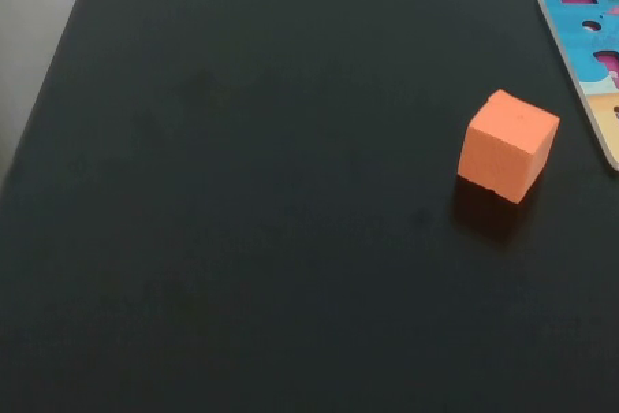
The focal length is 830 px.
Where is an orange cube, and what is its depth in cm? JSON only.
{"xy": [507, 145], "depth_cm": 38.0}
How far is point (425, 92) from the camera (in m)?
0.458
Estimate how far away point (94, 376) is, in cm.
30.2
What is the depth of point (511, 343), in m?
0.329
